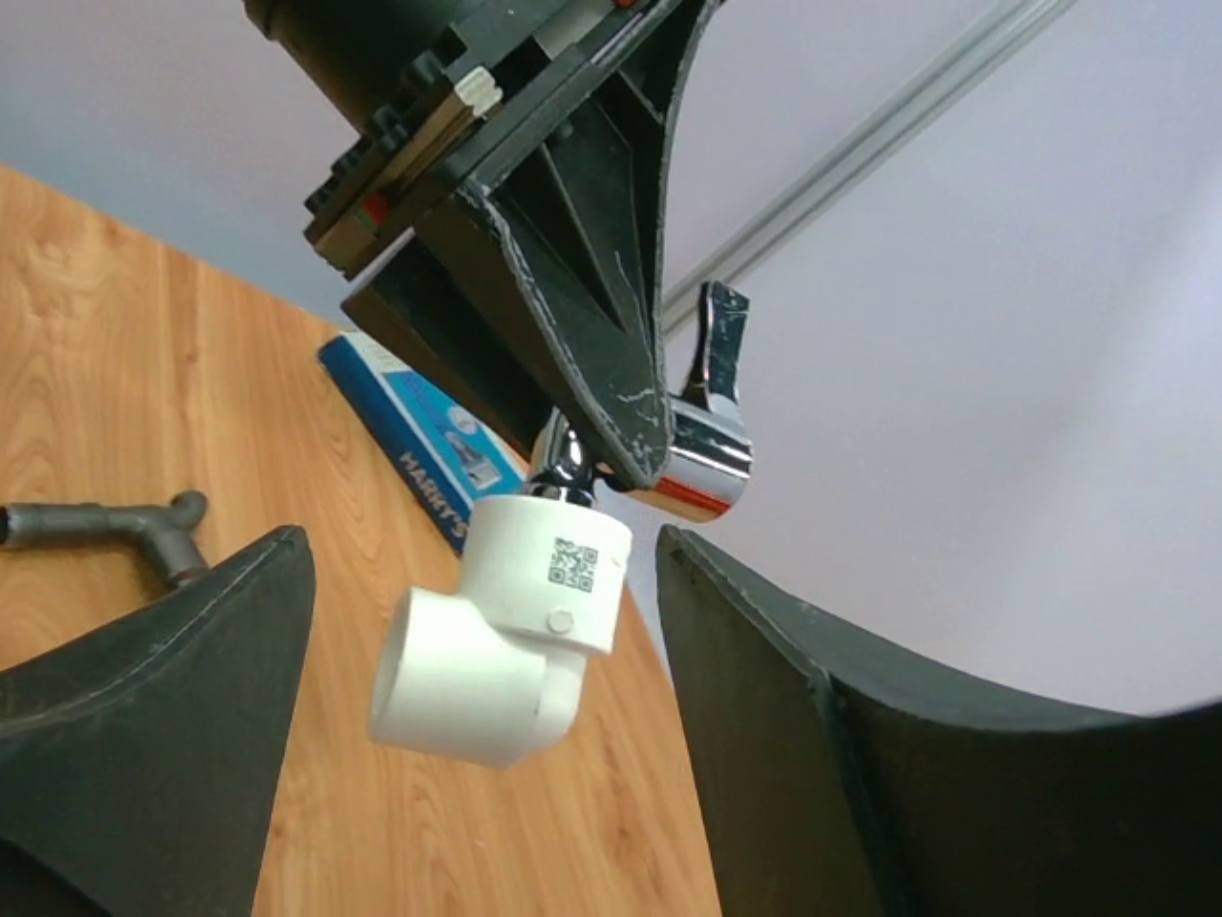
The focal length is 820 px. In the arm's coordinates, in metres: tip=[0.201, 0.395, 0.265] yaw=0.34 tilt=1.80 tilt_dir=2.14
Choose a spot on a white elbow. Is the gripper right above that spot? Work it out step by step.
White elbow: at (503, 640)
Where the gripper would land: below the picture
Error right in the picture ≈ 0.027 m
Error up in the picture ≈ 0.008 m
Picture right, in the arm's axes = (cos(yaw), sin(yaw)) = (cos(0.34), sin(0.34)) = (0.943, 0.333)
Picture up, in the arm's axes = (-sin(yaw), cos(yaw)) = (-0.333, 0.943)
Move = error right · picture right + error up · picture up = 0.027 · (0.943, 0.333) + 0.008 · (-0.333, 0.943) = (0.023, 0.017) m
Target = tip + move = (0.201, 0.395) + (0.023, 0.017) = (0.224, 0.412) m
Length of the move = √(0.023² + 0.017²) = 0.029 m
Lined up (within 0.02 m)? 0.029 ≥ 0.02, so no
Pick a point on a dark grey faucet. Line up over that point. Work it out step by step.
Dark grey faucet: at (102, 526)
Where the gripper would land: below the picture
Error right in the picture ≈ -0.036 m
Error up in the picture ≈ 0.190 m
Picture right, in the arm's axes = (cos(yaw), sin(yaw)) = (cos(0.34), sin(0.34)) = (0.943, 0.333)
Picture up, in the arm's axes = (-sin(yaw), cos(yaw)) = (-0.333, 0.943)
Move = error right · picture right + error up · picture up = -0.036 · (0.943, 0.333) + 0.190 · (-0.333, 0.943) = (-0.097, 0.167) m
Target = tip + move = (0.201, 0.395) + (-0.097, 0.167) = (0.104, 0.562) m
Length of the move = √((-0.097)² + 0.167²) = 0.193 m
Lined up already (within 0.02 m)? 0.193 ≥ 0.02, so no
